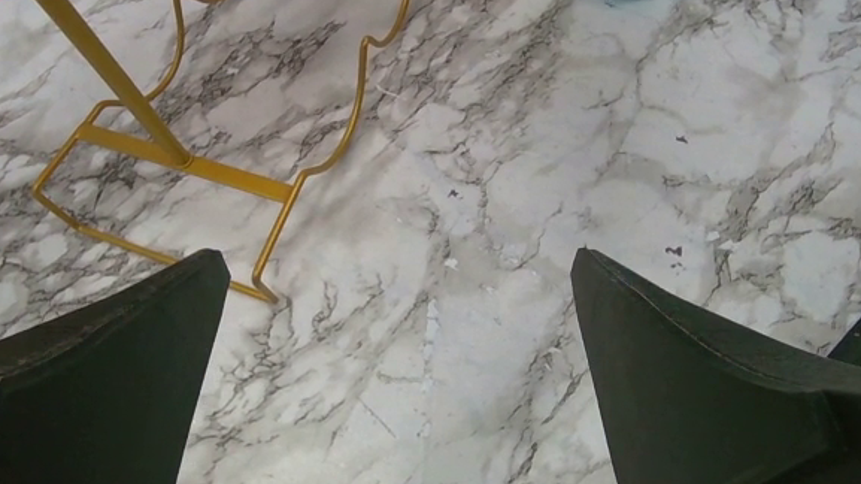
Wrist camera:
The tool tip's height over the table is 0.196 m.
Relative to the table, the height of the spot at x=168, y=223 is 0.000 m.
